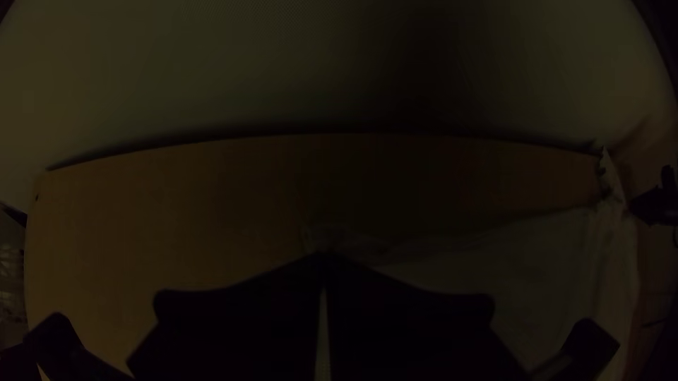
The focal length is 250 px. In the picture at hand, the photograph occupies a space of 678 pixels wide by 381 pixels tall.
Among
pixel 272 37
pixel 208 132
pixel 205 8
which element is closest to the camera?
pixel 205 8

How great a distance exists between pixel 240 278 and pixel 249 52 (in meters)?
0.119

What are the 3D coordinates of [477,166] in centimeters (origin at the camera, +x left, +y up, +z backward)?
(-10.9, 1.9, -14.8)

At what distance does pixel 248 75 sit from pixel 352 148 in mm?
76

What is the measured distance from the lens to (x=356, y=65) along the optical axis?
0.418ft

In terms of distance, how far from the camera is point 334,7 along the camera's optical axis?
0.091 metres

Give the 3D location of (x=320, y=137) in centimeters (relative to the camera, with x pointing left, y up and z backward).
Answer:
(0.2, 3.4, -14.7)

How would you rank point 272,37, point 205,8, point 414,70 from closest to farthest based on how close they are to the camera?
point 205,8 → point 272,37 → point 414,70

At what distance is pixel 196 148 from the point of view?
14.0cm

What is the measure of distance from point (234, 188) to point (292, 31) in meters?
0.091

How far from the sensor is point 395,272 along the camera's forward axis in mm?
108

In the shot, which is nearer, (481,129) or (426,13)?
(426,13)

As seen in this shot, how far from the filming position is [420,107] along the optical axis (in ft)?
0.532

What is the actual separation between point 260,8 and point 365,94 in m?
0.087

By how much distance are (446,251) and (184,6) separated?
0.613 feet

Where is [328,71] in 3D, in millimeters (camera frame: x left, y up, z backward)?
(-3, 71, -130)

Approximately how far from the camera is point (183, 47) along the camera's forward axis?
3.77 inches

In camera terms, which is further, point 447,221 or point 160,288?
point 447,221

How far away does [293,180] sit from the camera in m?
0.136

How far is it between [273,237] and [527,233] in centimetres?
17.9

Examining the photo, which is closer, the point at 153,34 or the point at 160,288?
the point at 153,34

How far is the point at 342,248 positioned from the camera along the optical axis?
0.113 m

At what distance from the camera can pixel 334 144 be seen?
146mm
